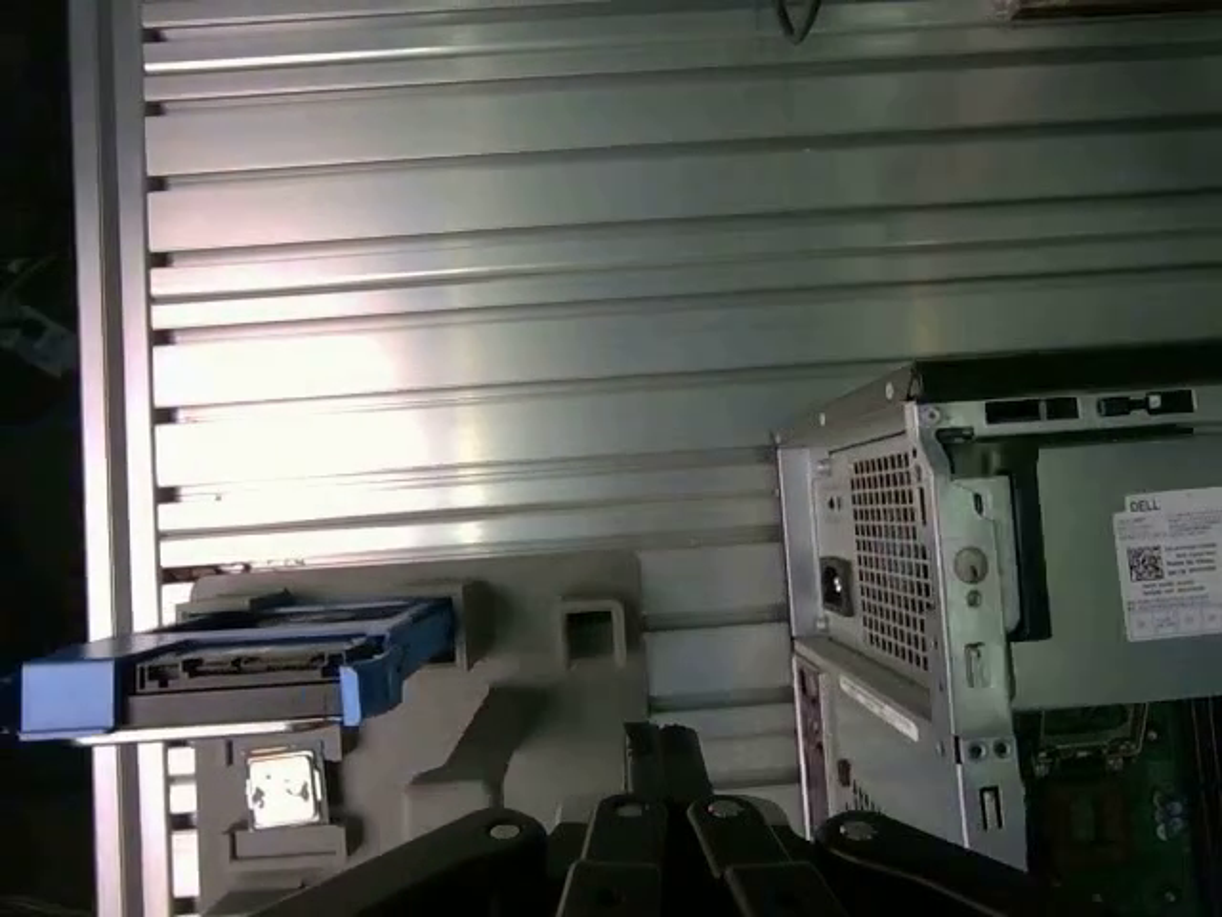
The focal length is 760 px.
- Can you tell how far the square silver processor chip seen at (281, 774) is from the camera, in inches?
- Around 13.5 in
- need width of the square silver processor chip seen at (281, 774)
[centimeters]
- Around 3.4 cm
